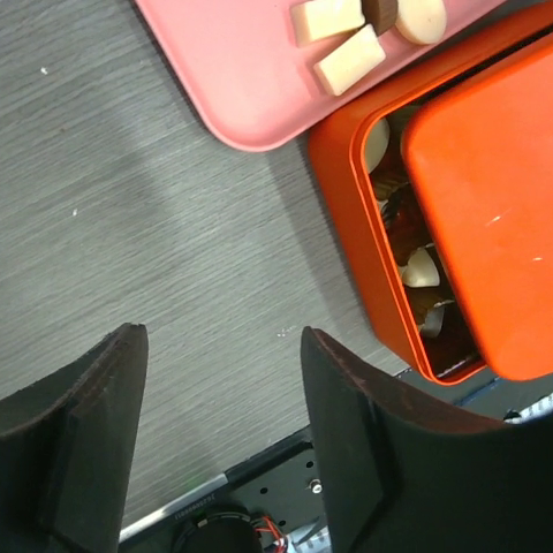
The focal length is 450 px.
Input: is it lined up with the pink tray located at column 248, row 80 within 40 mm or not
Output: yes
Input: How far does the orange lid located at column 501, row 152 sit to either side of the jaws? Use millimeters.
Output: 142 mm to the right
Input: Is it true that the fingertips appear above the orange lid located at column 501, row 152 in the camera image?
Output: no
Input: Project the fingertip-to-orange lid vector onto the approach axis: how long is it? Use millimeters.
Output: 114 mm
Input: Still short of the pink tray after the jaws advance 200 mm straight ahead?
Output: no
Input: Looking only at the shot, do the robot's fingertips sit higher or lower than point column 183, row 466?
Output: higher
